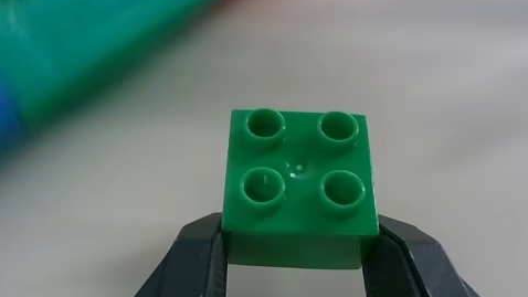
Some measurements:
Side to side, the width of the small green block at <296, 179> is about 3.1 cm.
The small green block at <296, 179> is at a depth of 9.3 cm.
